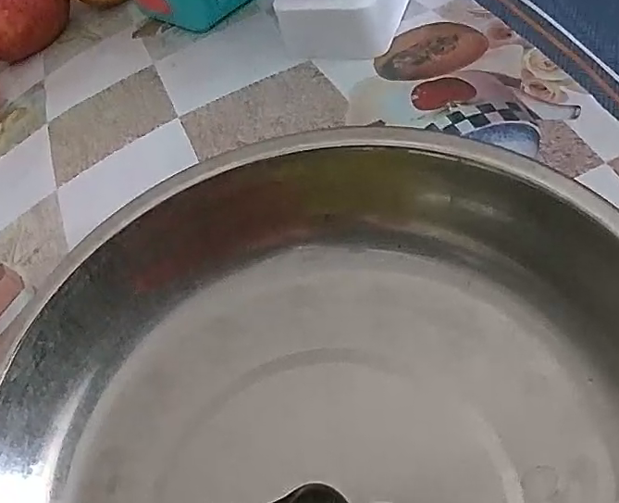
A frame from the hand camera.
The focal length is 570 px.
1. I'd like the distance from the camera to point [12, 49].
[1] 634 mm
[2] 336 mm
2
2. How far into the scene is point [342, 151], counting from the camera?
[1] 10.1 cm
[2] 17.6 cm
2
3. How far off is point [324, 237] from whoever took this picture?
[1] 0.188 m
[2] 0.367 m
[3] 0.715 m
1
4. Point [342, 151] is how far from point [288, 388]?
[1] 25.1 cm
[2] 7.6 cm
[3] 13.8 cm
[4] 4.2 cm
2
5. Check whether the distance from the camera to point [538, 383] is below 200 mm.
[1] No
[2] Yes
2
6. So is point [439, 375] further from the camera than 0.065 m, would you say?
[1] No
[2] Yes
2
